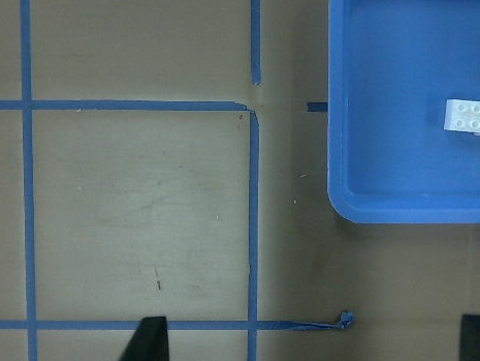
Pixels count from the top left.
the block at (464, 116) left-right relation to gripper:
Right.
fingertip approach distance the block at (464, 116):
34.1 centimetres.
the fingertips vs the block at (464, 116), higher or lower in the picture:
Lower.
